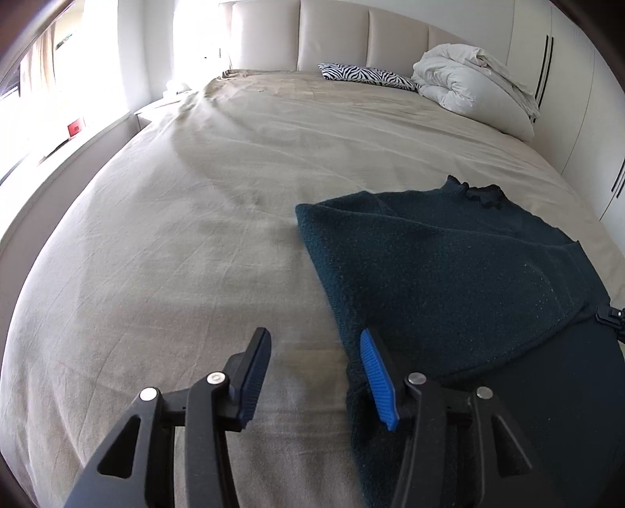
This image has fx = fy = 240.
Point to the bed sheet. (Use 'absent' if it's out of view.)

(176, 242)

Depth of the spot at pixel (509, 308) from the viewer? Give it in cm. Tell me briefly.

Depth: 13.7 cm.

What is the range offset of the spot at pixel (284, 179) behind the spot at pixel (134, 349)? Give it in cm. Tell me briefly.

Approximately 13.2 cm.

How far from the camera would you say the sweater near (449, 281) is? Give it in cm. Tell me briefly. (Use 'absent' if it's out of view.)

Roughly 15.1 cm from the viewpoint.

